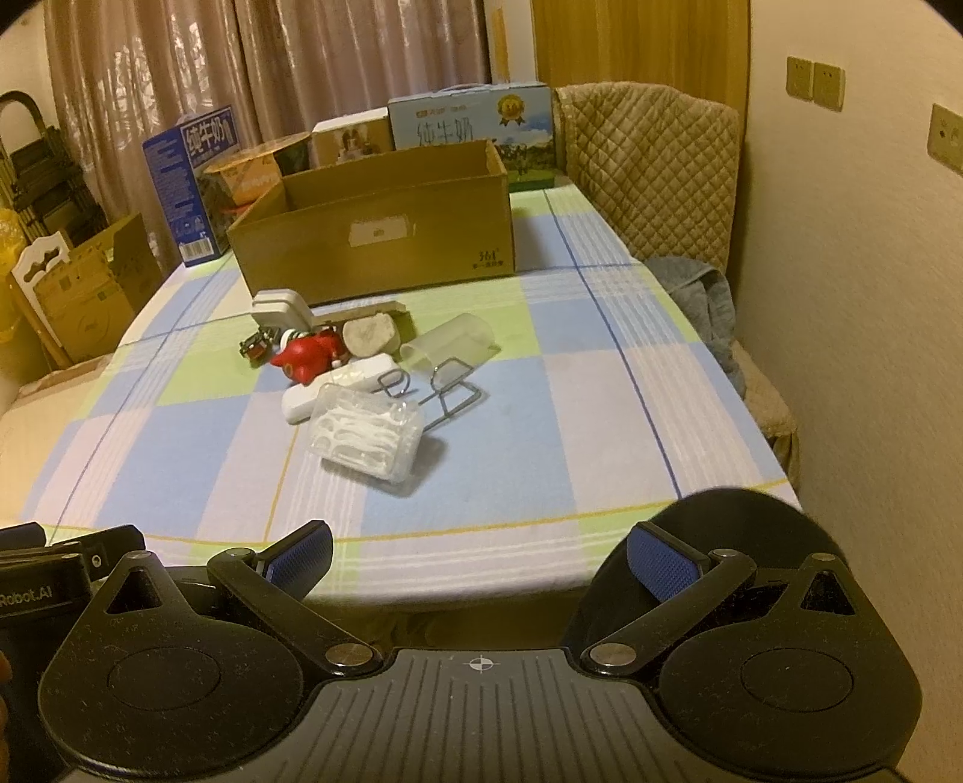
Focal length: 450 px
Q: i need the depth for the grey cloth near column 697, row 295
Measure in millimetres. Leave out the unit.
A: 842
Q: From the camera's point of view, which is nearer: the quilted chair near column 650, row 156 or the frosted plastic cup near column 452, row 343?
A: frosted plastic cup
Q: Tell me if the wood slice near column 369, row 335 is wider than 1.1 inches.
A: Yep
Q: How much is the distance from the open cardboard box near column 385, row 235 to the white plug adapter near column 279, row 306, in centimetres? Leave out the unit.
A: 14
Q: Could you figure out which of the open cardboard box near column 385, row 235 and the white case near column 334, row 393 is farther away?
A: open cardboard box
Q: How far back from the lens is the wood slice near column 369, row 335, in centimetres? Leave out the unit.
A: 41
